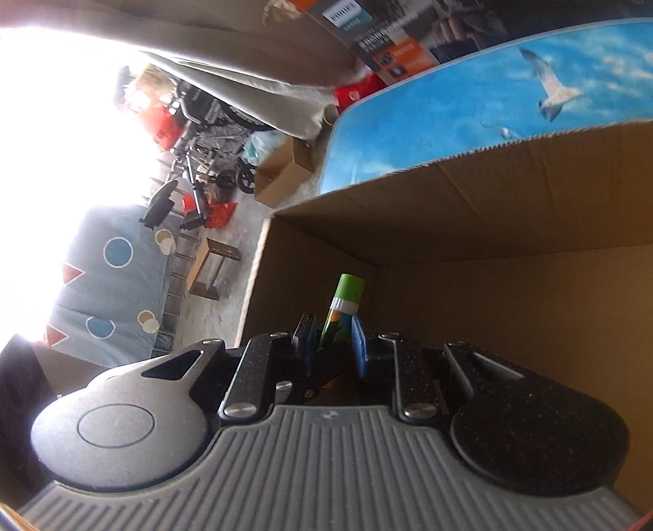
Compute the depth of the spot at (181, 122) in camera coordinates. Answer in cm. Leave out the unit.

150.9

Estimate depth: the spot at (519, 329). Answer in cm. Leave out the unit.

16.9

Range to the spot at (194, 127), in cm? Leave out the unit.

142.4

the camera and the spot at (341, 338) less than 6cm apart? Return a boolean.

false

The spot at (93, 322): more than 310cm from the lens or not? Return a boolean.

false

